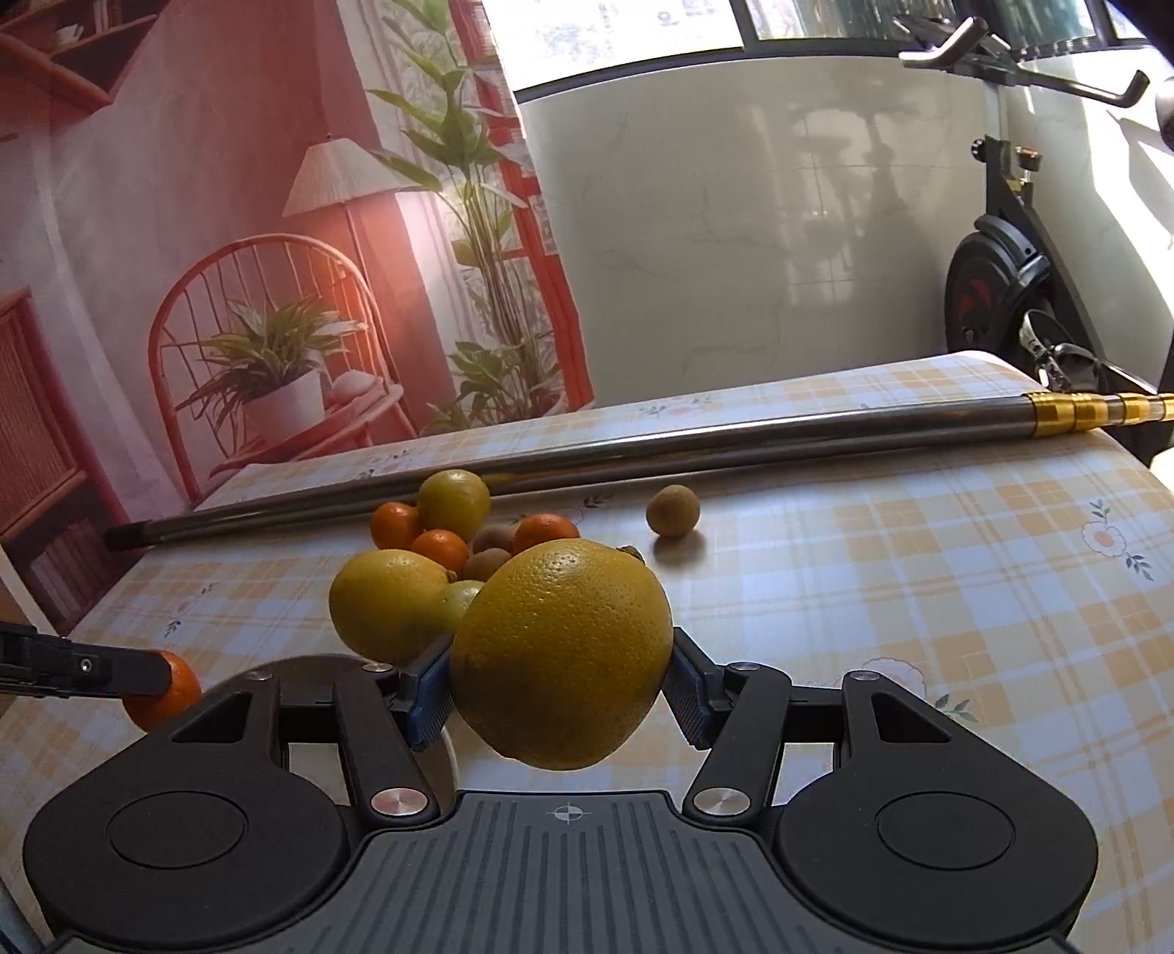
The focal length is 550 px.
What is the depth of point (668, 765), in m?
0.180
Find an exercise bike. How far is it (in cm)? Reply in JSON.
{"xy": [988, 282], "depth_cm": 79.1}
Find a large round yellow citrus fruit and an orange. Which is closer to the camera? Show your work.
Large round yellow citrus fruit: at (564, 643), depth ≈ 10.4 cm
Orange: at (397, 521), depth ≈ 33.7 cm
Compare the depths: 10.4 < 33.7
Answer: large round yellow citrus fruit
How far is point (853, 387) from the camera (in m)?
0.401
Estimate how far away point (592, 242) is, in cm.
125.2
